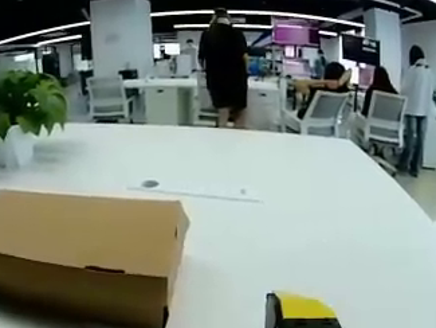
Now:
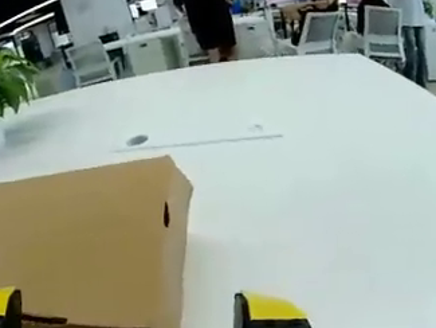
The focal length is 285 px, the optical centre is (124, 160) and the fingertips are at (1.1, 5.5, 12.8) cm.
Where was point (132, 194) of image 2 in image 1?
[150, 219]
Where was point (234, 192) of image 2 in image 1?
[220, 235]
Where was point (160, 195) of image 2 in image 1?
[172, 221]
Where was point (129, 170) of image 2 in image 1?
[148, 205]
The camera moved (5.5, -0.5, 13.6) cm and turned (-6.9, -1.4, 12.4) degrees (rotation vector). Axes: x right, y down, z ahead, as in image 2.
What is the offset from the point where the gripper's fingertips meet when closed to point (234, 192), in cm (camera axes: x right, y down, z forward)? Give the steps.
Match in image 1: (220, 235)
Lens distortion: too large to triangulate
Depth ≈ 31.0 cm
Right of the camera ≈ 12.7 cm
Down from the camera ≈ 3.7 cm
From the fingertips = (right, down, depth) - fingertips = (12.7, 3.7, 31.0) - (1.1, 5.5, 12.8) = (11.6, -1.8, 18.2) cm
Is that point where the fingertips would close? no
